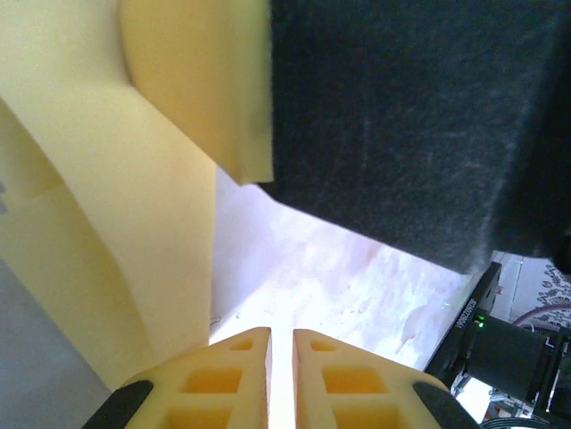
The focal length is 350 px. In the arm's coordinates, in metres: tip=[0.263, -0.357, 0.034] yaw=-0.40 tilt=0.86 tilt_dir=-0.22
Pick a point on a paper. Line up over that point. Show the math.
Paper: at (117, 224)
Spot straight below the gripper: (236, 318)
Offset right in the picture ≈ -0.030 m
Offset up in the picture ≈ 0.038 m
Picture right, in the arm's axes = (cos(yaw), sin(yaw)) = (cos(-0.40), sin(-0.40)) = (0.921, -0.389)
Picture up, in the arm's axes = (-sin(yaw), cos(yaw)) = (0.389, 0.921)
Move = offset right · picture right + offset up · picture up = -0.030 · (0.921, -0.389) + 0.038 · (0.389, 0.921) = (-0.013, 0.047) m
Target = tip + move = (0.263, -0.357) + (-0.013, 0.047) = (0.250, -0.310) m
Distance to move = √((-0.013)² + 0.047²) = 0.049 m
Lined up to begin with (within 0.02 m)? 0.049 ≥ 0.02, so no
